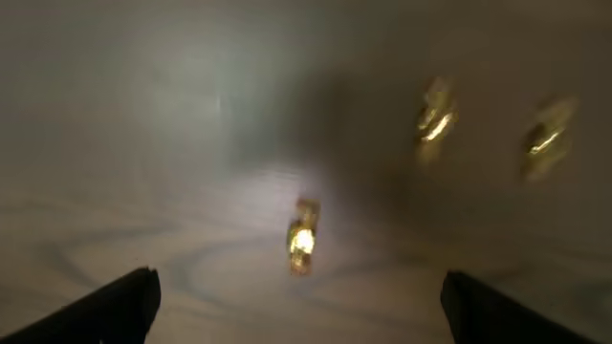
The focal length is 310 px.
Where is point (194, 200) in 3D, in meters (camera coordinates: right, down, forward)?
(-0.083, 0.019, 0.237)

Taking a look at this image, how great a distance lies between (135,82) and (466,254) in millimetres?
280

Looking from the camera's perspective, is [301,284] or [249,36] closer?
[249,36]

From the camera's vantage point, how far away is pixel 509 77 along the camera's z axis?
219 millimetres

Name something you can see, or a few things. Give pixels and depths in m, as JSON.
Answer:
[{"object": "gold candy", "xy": [301, 243], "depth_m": 0.239}]

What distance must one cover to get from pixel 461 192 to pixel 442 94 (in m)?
0.076

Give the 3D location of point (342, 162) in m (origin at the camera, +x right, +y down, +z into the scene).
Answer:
(0.028, -0.009, 0.231)

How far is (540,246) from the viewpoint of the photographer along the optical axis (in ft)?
0.813

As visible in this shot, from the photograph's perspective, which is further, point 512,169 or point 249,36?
point 512,169

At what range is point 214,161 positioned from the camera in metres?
0.230

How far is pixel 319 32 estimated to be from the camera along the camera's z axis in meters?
0.211

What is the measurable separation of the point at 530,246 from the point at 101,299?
0.946 ft

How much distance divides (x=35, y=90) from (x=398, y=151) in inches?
10.27

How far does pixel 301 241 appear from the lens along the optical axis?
23.9 cm

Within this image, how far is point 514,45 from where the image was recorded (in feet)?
0.702

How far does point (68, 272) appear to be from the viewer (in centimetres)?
24.9

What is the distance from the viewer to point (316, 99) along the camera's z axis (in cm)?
22.1

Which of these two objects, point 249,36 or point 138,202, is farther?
point 138,202
